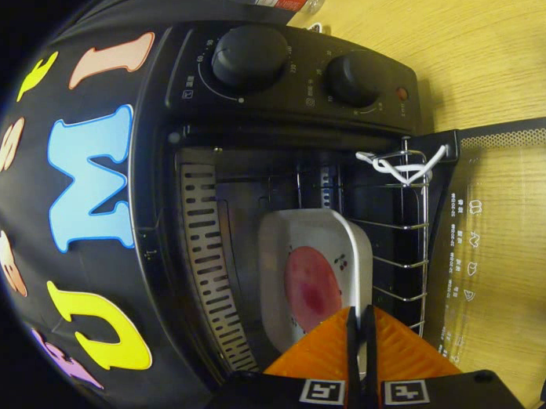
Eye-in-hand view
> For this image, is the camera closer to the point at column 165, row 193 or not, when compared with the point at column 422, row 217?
Yes.
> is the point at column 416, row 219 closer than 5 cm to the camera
No.
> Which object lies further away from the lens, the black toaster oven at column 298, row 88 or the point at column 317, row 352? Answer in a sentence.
The black toaster oven at column 298, row 88 is the farther one.
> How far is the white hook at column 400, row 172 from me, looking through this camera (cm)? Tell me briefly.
About 12.0 cm from the camera.
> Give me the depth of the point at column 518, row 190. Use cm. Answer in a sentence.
The camera is 9.5 cm from the point at column 518, row 190.
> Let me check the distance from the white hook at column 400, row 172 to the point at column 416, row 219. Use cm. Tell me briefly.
Looks like 3.8 cm.
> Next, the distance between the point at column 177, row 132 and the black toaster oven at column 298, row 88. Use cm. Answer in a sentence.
It's about 6.1 cm.
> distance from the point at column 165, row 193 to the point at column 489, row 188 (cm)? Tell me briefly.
Looks like 17.6 cm.
